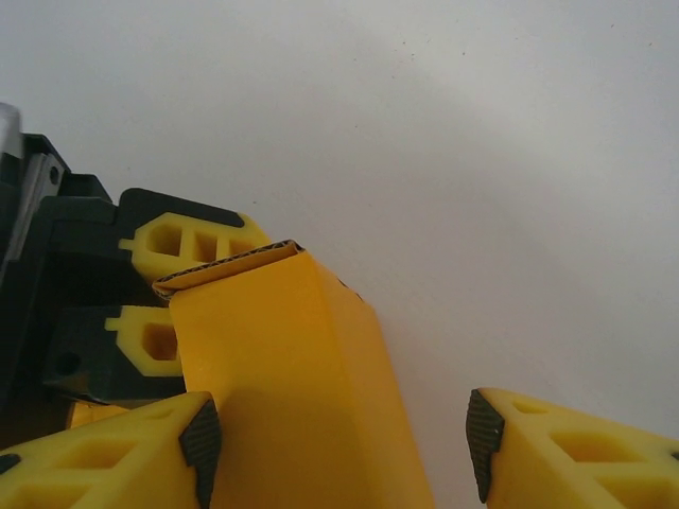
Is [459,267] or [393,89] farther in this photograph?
[393,89]

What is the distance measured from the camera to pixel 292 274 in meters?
0.098

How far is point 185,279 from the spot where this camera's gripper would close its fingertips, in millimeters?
52

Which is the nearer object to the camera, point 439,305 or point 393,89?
point 439,305

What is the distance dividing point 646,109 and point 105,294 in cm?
22.5

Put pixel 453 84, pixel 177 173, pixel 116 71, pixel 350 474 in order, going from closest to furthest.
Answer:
1. pixel 350 474
2. pixel 453 84
3. pixel 177 173
4. pixel 116 71

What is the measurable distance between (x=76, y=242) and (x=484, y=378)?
15.2cm

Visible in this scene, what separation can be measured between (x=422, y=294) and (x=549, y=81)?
11.9 centimetres

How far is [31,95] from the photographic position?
306mm

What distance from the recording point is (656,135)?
0.175 m

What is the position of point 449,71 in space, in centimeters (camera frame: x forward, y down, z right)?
(21.2, -9.4, 5.5)

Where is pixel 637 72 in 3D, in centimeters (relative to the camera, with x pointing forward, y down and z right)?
(18.4, -8.2, 13.3)

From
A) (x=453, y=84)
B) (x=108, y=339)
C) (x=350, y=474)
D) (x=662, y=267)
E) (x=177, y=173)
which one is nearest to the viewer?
(x=350, y=474)

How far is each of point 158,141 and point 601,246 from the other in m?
0.246

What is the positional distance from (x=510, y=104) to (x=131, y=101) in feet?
0.775

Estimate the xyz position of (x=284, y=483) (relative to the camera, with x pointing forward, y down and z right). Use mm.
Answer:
(90, 50, -12)

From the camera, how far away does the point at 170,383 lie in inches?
4.42

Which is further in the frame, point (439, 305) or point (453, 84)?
point (453, 84)

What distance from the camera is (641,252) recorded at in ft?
0.539

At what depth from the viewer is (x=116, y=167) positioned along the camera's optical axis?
0.260m

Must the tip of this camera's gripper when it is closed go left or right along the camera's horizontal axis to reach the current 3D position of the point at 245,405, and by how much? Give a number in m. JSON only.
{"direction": "left", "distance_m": 0.024}

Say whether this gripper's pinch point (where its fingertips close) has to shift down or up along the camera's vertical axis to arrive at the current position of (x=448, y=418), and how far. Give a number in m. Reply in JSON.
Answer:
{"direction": "down", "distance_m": 0.031}

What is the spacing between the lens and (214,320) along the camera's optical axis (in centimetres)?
10.3

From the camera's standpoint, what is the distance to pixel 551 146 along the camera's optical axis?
0.611 ft

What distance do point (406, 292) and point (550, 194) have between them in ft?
0.249

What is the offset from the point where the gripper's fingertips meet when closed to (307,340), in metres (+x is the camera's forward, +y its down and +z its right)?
(0.001, -0.016, -0.009)

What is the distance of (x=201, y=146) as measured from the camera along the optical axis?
245 millimetres
